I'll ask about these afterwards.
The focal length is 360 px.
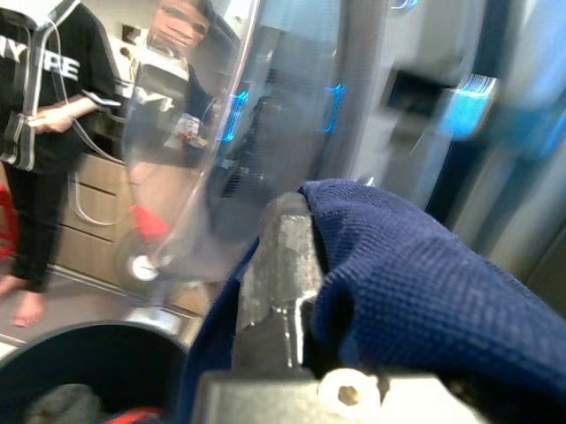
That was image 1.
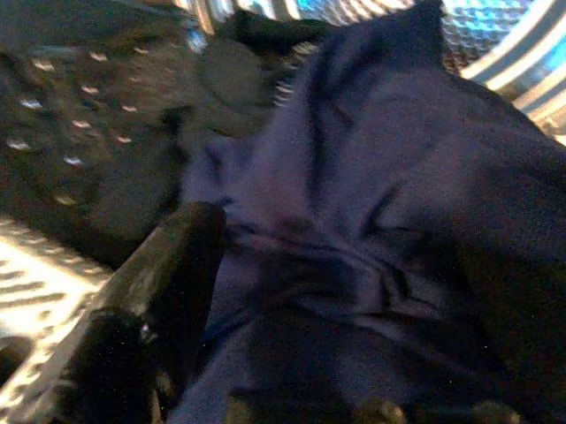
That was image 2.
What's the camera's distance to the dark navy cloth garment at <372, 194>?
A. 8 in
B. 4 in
B
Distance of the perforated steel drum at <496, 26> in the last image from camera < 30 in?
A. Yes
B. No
A
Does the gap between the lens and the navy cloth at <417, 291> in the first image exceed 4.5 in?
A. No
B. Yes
A
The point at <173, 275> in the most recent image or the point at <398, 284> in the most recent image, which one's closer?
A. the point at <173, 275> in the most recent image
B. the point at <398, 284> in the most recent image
A
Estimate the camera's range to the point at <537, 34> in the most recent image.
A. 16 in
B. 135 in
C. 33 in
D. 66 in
A
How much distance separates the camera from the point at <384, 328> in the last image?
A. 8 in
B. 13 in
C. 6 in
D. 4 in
D
